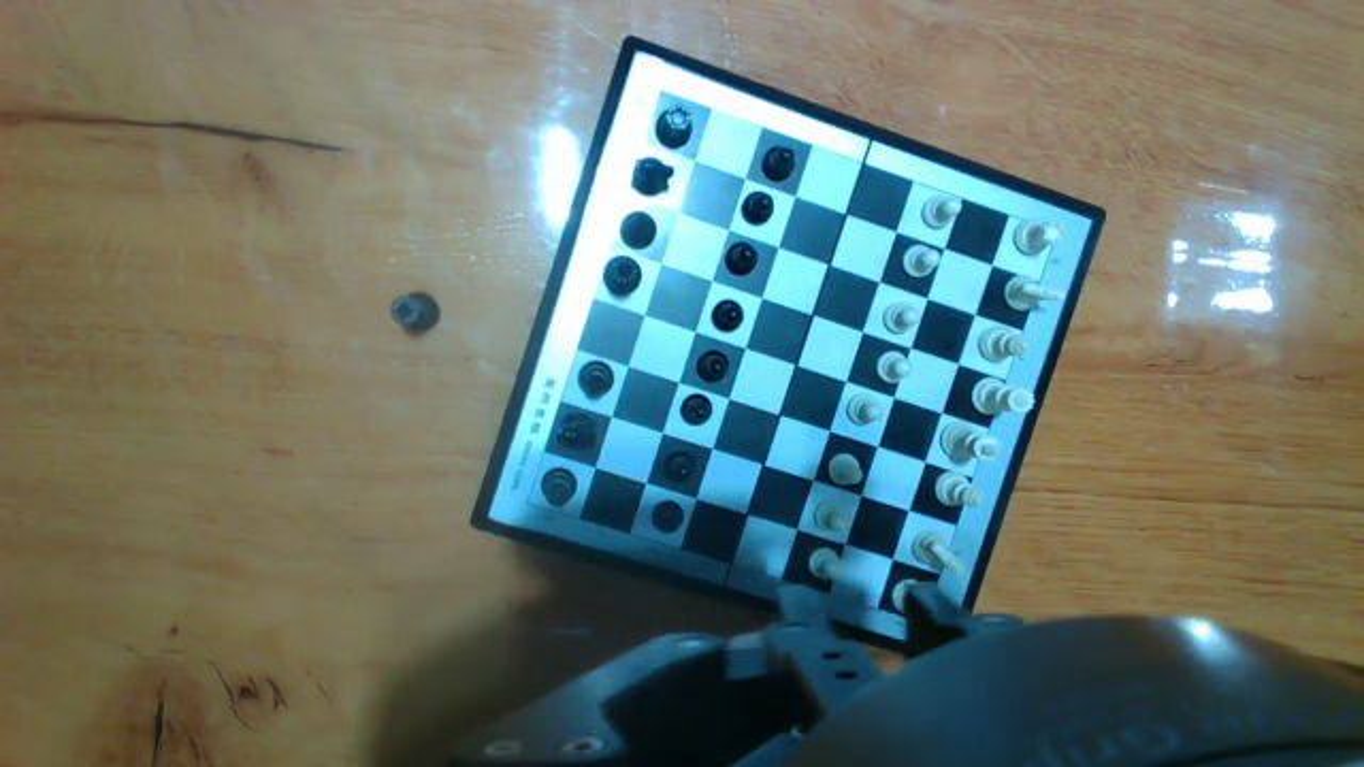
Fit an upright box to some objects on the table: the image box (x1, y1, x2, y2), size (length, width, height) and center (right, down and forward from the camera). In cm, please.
chessboard: [473, 38, 1104, 639]; [21.9, 21.0, 3.3]; [4.9, -0.9, 40.9] cm

